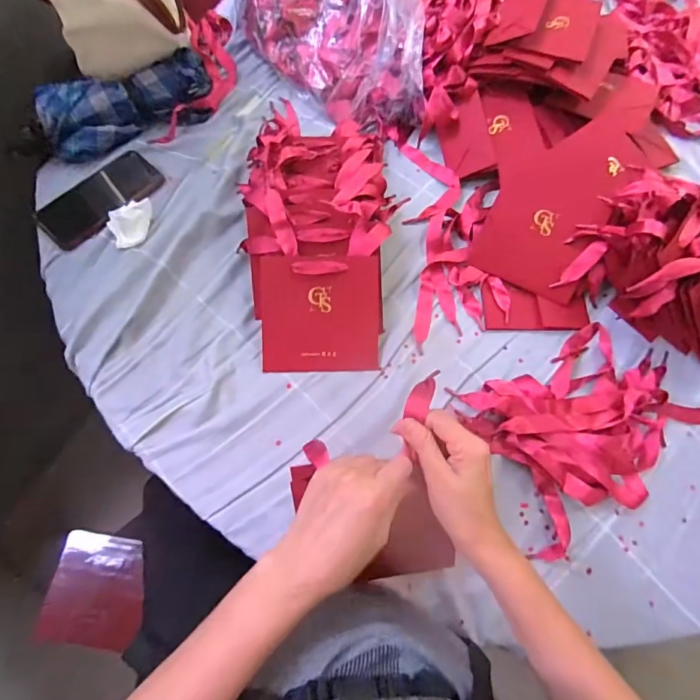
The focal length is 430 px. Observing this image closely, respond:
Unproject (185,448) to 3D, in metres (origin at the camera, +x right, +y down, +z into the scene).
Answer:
(-0.183, 0.107, 0.487)

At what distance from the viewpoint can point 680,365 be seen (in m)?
0.539

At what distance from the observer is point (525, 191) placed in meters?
0.550

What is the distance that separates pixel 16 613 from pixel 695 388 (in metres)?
1.080

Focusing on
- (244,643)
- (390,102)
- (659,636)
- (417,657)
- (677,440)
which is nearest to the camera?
(244,643)

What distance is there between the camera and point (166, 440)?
0.486 meters

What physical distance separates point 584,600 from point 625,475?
141mm

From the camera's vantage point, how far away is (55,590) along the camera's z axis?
75.3 centimetres

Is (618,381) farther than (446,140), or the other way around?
(446,140)

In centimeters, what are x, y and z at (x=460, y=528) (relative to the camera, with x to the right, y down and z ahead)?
(8.4, 13.4, 33.4)

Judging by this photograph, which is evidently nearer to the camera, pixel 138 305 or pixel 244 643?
pixel 244 643

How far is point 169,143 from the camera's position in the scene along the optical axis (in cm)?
61.8

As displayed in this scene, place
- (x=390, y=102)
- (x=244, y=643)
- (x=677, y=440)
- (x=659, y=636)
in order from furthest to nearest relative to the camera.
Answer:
(x=390, y=102), (x=677, y=440), (x=659, y=636), (x=244, y=643)

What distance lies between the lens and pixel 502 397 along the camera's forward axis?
495 mm

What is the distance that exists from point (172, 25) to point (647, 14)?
817 millimetres

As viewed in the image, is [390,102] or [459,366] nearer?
[459,366]

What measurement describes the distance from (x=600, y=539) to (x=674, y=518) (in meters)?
0.088

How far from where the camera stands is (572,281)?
1.749 feet

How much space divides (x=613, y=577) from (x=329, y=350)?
39.1 cm

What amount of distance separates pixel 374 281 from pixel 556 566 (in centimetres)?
36.6

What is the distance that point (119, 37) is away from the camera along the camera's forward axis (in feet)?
1.914

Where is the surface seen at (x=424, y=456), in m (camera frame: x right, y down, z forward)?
(0.061, 0.086, 0.360)

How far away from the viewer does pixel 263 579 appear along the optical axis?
1.027ft
